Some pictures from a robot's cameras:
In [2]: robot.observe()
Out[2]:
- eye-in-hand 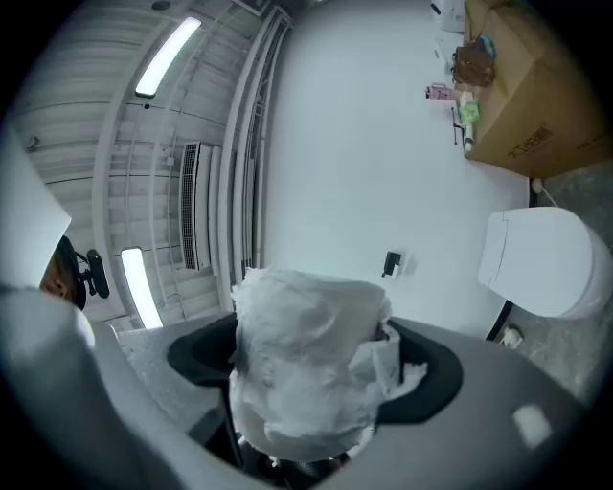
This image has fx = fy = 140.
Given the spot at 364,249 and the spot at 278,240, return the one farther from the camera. The spot at 278,240
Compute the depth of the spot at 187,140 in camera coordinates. 1.23 metres
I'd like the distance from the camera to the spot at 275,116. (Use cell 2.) 1.63 metres
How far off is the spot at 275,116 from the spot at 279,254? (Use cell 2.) 1.93 metres
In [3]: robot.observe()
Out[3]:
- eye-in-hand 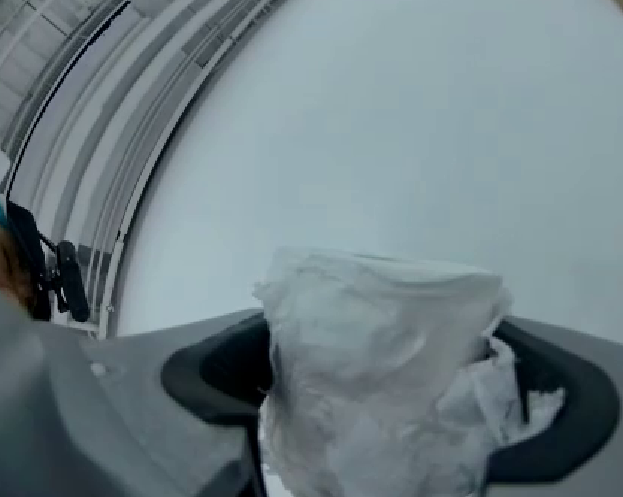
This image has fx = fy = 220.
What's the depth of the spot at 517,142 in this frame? 0.22 metres
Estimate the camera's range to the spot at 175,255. 0.83 metres
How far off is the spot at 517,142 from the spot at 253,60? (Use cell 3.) 1.35 metres
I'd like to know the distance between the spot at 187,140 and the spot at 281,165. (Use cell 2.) 1.23 metres
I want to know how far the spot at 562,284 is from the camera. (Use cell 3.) 0.17 metres
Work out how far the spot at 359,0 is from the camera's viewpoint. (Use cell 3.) 0.62 metres
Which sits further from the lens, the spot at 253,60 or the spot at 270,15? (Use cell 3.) The spot at 270,15
